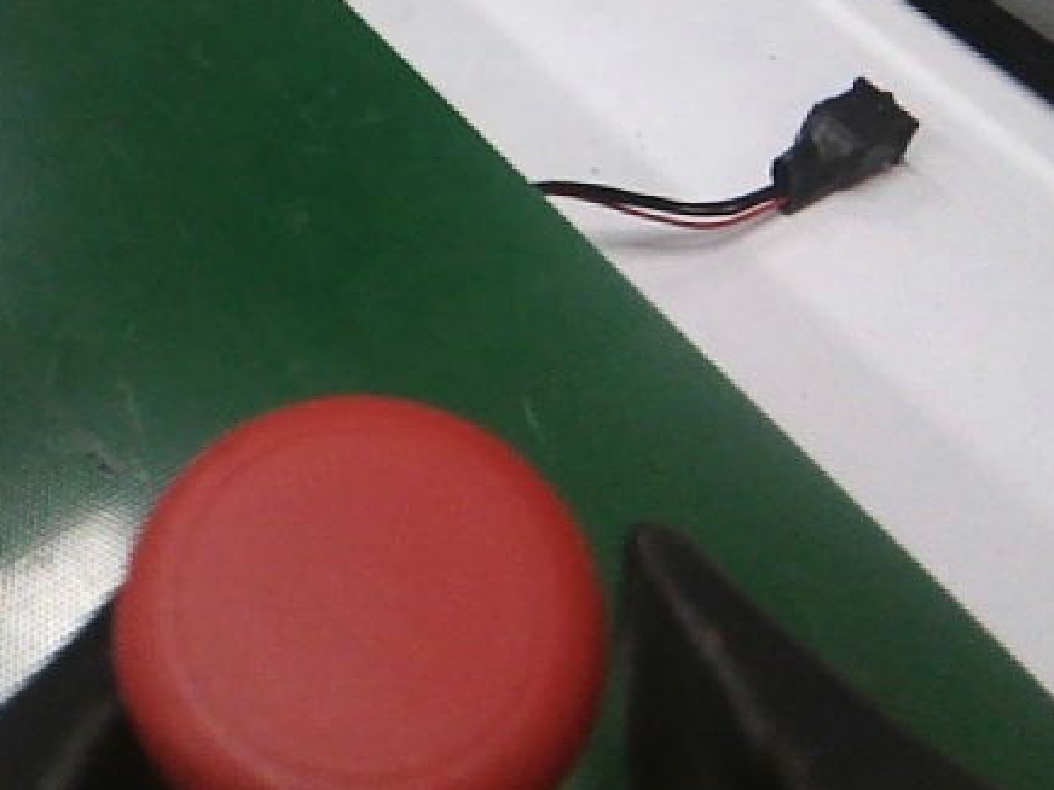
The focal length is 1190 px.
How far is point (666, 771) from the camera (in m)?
0.092
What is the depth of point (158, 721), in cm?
7.9
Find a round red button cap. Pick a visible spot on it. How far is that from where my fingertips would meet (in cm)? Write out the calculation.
Where the fingertips would meet: pixel (431, 629), depth: about 11.7 cm
Round red button cap: pixel (356, 622), depth: about 8.2 cm
Forward = object depth - fingertip depth = 8.2 - 11.7 = -3.5 cm
Right of the fingertips: about -0.6 cm
Down from the fingertips: about -1.0 cm
Distance = sqrt(forward^2 + right^2 + down^2) = sqrt((-3.5)^2 + (-0.6)^2 + (-1.0)^2) = 3.7 cm
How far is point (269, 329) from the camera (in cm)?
19.6
